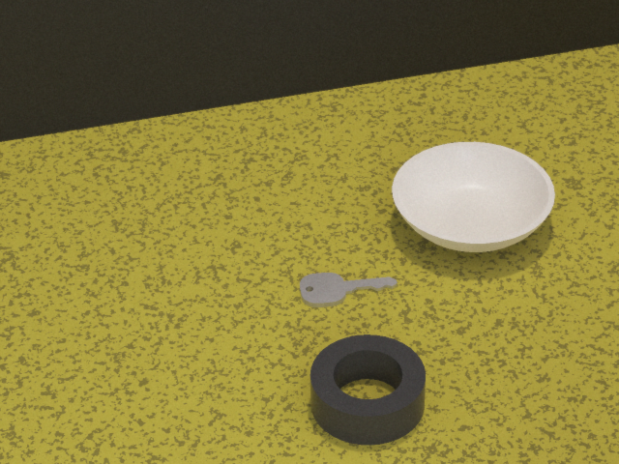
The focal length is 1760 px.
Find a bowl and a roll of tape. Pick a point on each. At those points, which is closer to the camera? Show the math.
Bowl: at (473, 195), depth ≈ 93.6 cm
Roll of tape: at (368, 413), depth ≈ 79.5 cm
Comparison: 79.5 < 93.6
Answer: roll of tape
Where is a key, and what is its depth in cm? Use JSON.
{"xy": [337, 288], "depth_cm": 88.3}
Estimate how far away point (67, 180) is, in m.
0.958
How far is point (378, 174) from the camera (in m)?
0.958
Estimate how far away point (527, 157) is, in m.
0.931
